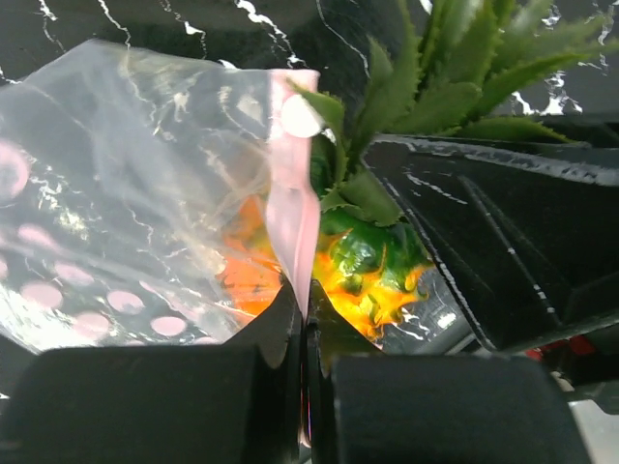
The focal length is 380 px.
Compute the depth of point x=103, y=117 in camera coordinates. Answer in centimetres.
26.0
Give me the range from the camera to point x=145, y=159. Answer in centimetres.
26.5
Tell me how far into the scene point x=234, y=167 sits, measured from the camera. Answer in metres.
0.269
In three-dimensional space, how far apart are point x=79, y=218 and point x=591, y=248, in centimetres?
29.4
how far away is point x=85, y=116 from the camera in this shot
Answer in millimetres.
259
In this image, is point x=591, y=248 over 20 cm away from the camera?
no
